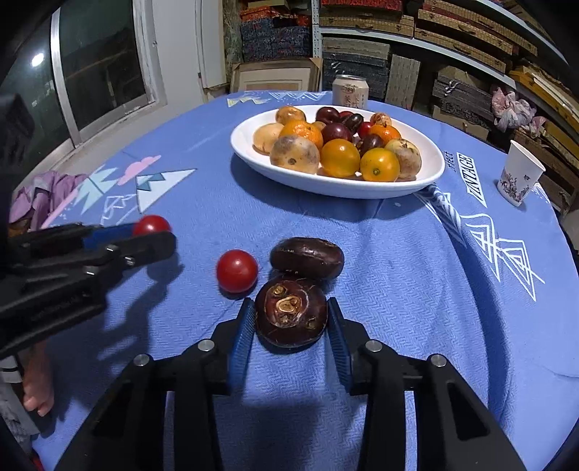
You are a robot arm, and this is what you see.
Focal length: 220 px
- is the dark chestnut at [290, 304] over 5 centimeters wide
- no
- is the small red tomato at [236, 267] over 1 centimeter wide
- yes
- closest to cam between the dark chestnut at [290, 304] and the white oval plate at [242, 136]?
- The dark chestnut is nearer the lens.
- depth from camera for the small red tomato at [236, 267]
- I'd say 0.129 meters.
